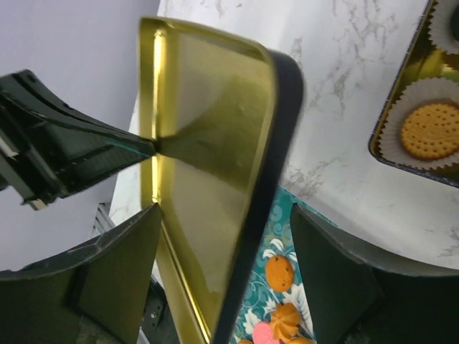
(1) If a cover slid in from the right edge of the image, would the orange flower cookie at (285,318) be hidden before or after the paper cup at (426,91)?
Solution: after
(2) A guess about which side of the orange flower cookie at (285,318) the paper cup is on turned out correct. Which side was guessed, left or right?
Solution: right
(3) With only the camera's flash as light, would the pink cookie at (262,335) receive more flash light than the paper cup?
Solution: no
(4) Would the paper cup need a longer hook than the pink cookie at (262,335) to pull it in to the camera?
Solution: no
